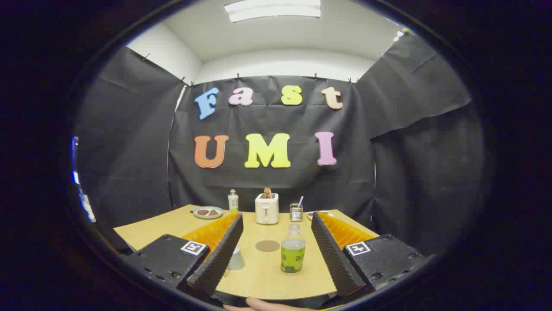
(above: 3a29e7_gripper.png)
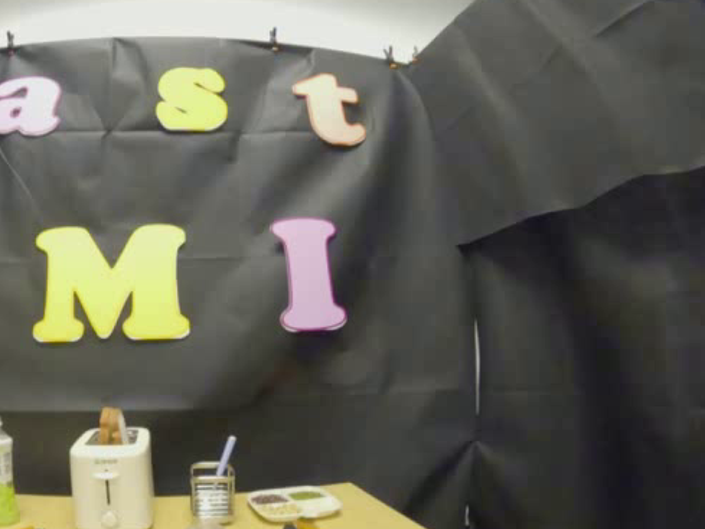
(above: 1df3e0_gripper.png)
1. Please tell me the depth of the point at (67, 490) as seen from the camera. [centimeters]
about 71.7 cm
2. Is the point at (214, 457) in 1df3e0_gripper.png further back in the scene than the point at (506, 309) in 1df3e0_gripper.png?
no
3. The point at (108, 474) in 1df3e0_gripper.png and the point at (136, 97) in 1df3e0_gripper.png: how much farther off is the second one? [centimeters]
about 53.7 cm
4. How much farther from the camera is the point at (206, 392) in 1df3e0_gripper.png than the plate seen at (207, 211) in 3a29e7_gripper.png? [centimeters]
16.1 cm
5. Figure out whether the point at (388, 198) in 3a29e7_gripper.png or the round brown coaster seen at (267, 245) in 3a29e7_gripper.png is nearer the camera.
the round brown coaster seen at (267, 245) in 3a29e7_gripper.png
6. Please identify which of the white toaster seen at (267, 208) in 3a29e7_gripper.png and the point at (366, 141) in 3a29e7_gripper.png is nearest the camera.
the white toaster seen at (267, 208) in 3a29e7_gripper.png
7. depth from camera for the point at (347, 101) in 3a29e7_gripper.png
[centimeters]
about 109.8 cm
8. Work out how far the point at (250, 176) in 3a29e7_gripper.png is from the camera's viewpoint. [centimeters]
about 102.2 cm
